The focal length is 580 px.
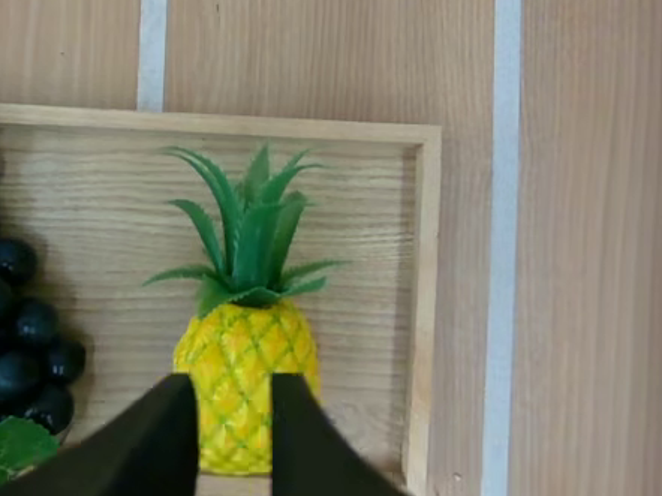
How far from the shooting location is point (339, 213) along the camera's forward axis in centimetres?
26.0

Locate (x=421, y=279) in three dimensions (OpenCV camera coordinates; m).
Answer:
(0.038, 0.013, 0.246)

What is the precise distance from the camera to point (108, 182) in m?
0.255

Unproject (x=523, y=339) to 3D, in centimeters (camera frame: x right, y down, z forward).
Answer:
(8.9, 4.2, 27.4)

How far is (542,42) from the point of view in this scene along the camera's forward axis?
0.271 metres

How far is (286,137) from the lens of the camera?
24.4cm

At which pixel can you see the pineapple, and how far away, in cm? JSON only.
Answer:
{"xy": [243, 366], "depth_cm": 20.4}

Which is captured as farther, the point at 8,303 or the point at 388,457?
the point at 388,457

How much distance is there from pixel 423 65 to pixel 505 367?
0.145 m

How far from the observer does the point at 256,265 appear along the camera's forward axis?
212mm

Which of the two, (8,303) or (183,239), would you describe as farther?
(183,239)

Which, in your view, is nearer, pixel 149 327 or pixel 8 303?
pixel 8 303

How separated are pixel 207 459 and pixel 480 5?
0.229 metres

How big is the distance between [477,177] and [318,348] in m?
0.107

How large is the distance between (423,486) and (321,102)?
0.175m

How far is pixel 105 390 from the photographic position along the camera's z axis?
10.09 inches

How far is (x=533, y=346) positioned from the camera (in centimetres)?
27.4

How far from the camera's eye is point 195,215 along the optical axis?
210 mm
